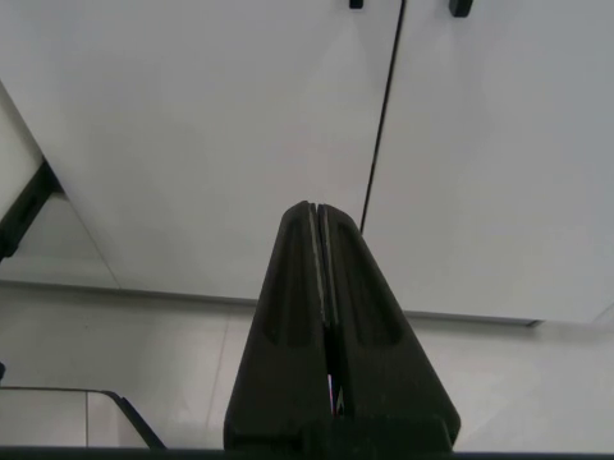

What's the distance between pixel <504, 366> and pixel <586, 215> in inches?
about 12.4 inches
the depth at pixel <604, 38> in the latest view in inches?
about 13.2 inches
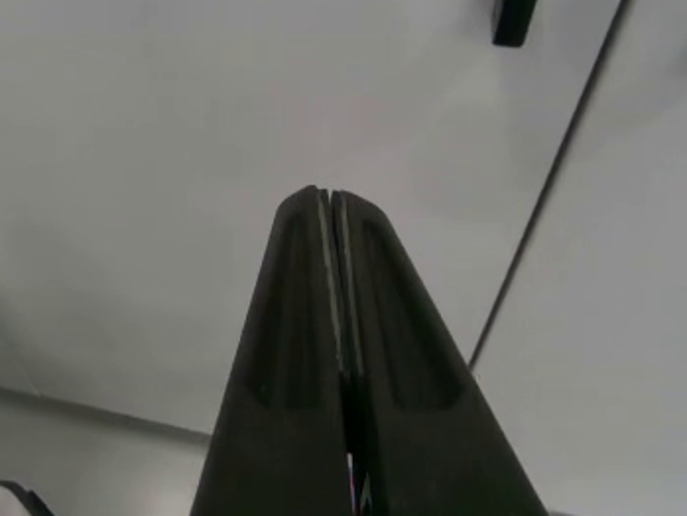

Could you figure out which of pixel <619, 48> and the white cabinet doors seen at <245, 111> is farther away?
the white cabinet doors seen at <245, 111>
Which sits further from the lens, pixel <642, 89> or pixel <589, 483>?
pixel <589, 483>
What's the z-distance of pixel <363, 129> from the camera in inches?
about 11.0 inches
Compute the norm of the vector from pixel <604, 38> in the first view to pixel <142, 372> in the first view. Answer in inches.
about 28.2 inches
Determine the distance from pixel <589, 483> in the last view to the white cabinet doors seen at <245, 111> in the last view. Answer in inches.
about 17.4 inches
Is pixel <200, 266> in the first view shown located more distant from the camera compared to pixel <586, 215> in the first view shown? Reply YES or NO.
YES
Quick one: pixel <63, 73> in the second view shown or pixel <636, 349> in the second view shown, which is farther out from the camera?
pixel <636, 349> in the second view shown
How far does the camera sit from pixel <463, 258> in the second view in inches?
about 13.5 inches
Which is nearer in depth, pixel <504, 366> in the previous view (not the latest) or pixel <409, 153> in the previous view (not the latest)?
pixel <409, 153> in the previous view (not the latest)
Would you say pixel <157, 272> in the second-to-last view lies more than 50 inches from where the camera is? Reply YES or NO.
NO
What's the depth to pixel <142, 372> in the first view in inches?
about 26.2 inches
